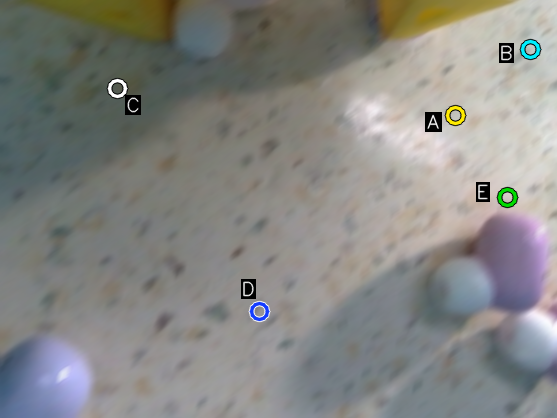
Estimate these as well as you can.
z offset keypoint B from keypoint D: 28 mm
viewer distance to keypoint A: 108 mm
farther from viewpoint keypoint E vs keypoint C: keypoint E
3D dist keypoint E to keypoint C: 92 mm
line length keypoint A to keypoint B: 33 mm
